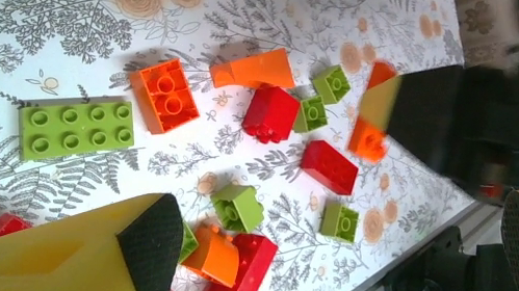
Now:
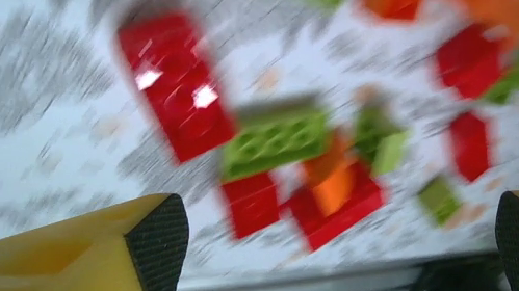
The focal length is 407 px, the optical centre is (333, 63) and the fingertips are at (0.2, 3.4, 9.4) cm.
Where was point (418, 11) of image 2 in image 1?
[200, 106]
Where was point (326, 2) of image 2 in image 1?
[121, 141]
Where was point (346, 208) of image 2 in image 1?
[244, 272]
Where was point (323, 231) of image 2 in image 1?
out of view
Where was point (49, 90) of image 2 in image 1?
out of view
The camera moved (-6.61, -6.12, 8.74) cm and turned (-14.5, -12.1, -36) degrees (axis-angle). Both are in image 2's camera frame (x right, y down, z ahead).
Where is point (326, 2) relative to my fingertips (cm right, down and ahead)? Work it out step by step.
Match in image 1: (121, 141)
Lens distortion: small
With the camera's turn undone = (121, 141) rotated by (14.5, 12.1, 36) degrees = (239, -64)
Disparity in x = 239 - 326 = -87 px
Pixels from centre = 239 - 333 = -94 px
Depth = (focal length * move right - pixels from centre * move ahead) / disparity = (407 * (-6.61) - (-94) * 8.74) / (-87) = (-2690.27 - (-821.56)) / (-87) = -1868.71 / (-87) = 21.5 cm
Right of the camera = (x - centre x) * depth / focal length = (326 - 333) * 21.5 / 407 = -0.4 cm
Down from the camera = (y - centre y) * depth / focal length = (2 - 63) * 21.5 / 407 = -3.2 cm
From the fingertips = (right, down, depth) - fingertips = (-0.4, -3.2, 21.5) - (0.2, 3.4, 9.4) = (-0.6, -6.6, 12.1) cm
If I closed now, would that point be between the fingertips? no
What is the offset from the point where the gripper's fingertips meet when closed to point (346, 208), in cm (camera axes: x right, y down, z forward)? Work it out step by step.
Match in image 1: (244, 272)
Lens distortion: small
With the camera's turn undone = (244, 272) rotated by (14.5, 12.1, 36) degrees = (266, 99)
Disparity in y = 99 - 208 = -109 px
Pixels from centre = 99 - 63 = 36 px
Depth = (focal length * move down - pixels from centre * move ahead) / disparity = (407 * (-6.12) - 36 * 8.74) / (-109) = (-2490.84 - 314.64) / (-109) = -2805.48 / (-109) = 25.7 cm
Right of the camera = (x - centre x) * depth / focal length = (346 - 333) * 25.7 / 407 = 0.8 cm
Down from the camera = (y - centre y) * depth / focal length = (208 - 63) * 25.7 / 407 = 9.2 cm
From the fingertips = (right, down, depth) - fingertips = (0.8, 9.2, 25.7) - (0.2, 3.4, 9.4) = (0.6, 5.8, 16.3) cm
If I closed now, would that point be between the fingertips? no
